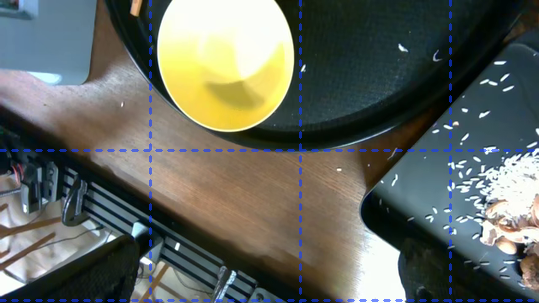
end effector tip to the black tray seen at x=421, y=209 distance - 221 mm
